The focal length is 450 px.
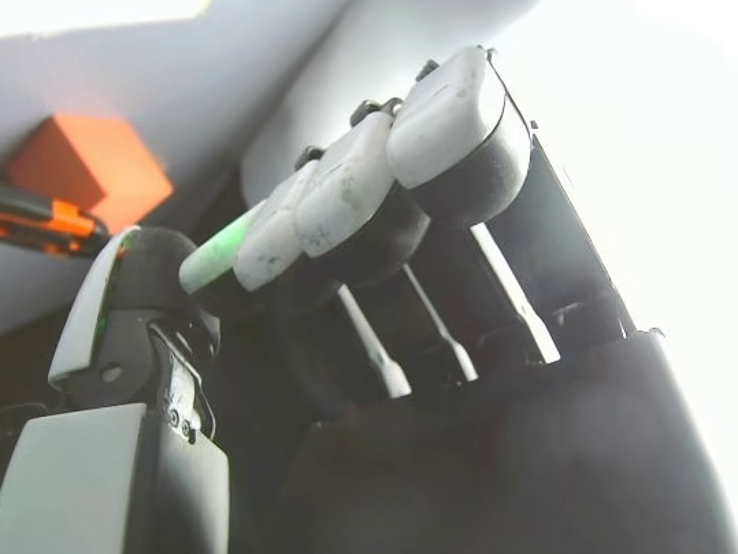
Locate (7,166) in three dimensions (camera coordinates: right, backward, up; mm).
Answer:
(-231, -311, 70)

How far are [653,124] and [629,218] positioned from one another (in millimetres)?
70

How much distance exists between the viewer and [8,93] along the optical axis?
0.829 ft

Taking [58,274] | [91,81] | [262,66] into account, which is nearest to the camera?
[91,81]

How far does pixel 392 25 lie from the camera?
381 millimetres

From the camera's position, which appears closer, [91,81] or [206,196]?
[91,81]

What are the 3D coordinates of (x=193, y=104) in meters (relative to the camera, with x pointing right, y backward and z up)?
(-0.140, -0.387, 0.137)

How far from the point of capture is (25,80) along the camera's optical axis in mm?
251

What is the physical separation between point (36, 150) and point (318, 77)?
235 mm

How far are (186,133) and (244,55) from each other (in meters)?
0.10

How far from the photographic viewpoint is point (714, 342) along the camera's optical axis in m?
0.34

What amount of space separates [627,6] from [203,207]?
54.5cm

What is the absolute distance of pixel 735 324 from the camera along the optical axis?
1.068 feet

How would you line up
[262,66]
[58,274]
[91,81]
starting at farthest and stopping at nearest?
[58,274], [262,66], [91,81]

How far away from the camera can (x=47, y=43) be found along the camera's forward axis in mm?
237

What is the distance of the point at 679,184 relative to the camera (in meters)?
0.32

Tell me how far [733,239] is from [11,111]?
469mm

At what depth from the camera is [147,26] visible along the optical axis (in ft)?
0.88

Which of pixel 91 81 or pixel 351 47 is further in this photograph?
pixel 351 47

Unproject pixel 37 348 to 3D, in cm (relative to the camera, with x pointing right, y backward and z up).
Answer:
(-46.8, -66.6, -10.3)

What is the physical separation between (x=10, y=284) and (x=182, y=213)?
20.4 cm

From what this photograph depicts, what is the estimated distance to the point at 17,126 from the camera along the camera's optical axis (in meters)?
0.28

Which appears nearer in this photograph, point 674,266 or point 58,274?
point 674,266
